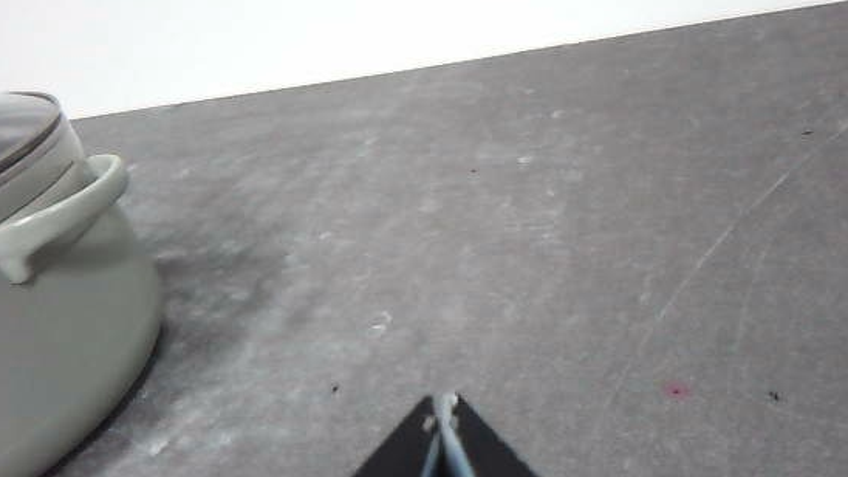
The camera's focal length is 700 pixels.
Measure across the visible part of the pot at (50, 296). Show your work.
True span ≈ 18.9 cm
Edge pixels: (47, 96), (49, 465)
Span in pixels = sqrt((49 - 47)^2 + (465 - 96)^2) = 369 px
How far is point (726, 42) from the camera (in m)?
0.628
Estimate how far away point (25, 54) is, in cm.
87.8
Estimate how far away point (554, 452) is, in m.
0.279
